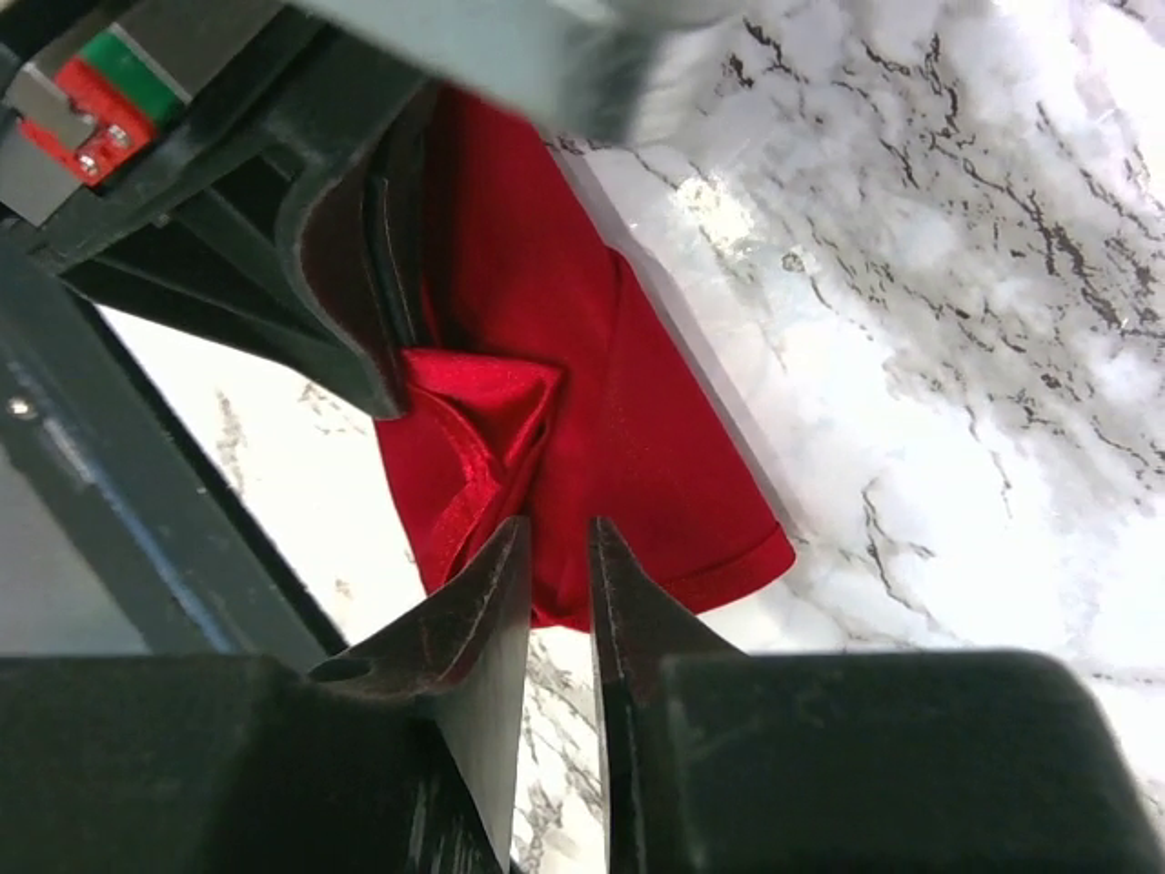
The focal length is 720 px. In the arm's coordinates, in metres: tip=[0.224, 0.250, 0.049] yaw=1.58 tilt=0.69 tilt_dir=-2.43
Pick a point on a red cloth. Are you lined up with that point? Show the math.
Red cloth: at (565, 417)
Where the gripper would land if lowered vertically: (608, 492)
Error right in the image ≈ -0.012 m
Error up in the image ≈ 0.016 m
Image right, in the arm's axes = (cos(yaw), sin(yaw)) = (cos(1.58), sin(1.58)) = (-0.009, 1.000)
Image up, in the arm's axes = (-sin(yaw), cos(yaw)) = (-1.000, -0.009)
Move = error right × image right + error up × image up = -0.012 × (-0.009, 1.000) + 0.016 × (-1.000, -0.009) = (-0.016, -0.012) m
Target = tip + move = (0.224, 0.250) + (-0.016, -0.012) = (0.208, 0.238) m
Length of the move = √((-0.016)² + (-0.012)²) = 0.02000 m
Lined up (within 0.02 m)? 0.02000 ≥ 0.02, so no
